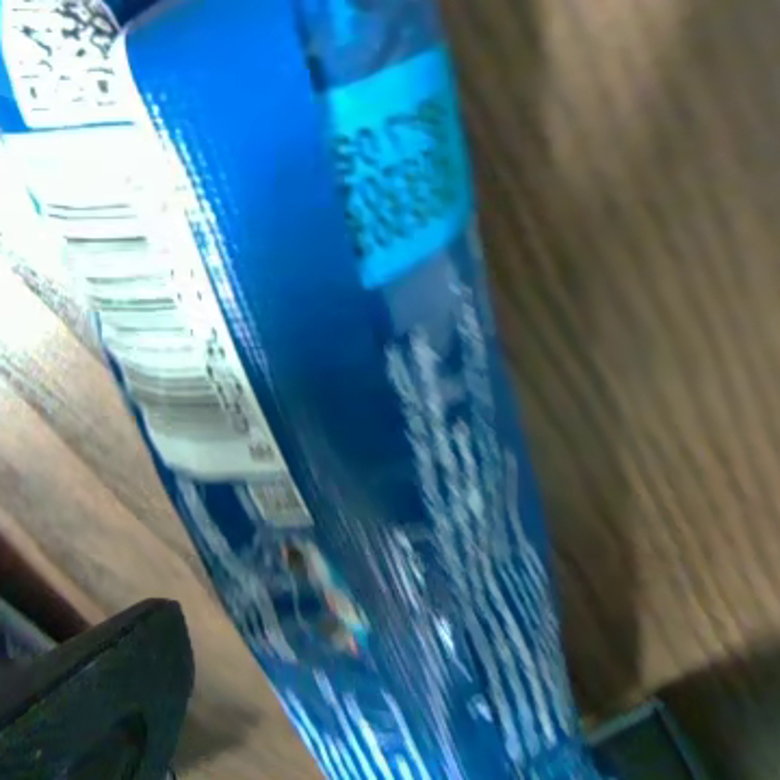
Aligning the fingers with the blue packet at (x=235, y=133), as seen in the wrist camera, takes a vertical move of 6.6 cm up.
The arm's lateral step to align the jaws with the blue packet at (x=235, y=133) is 1.9 cm to the left.
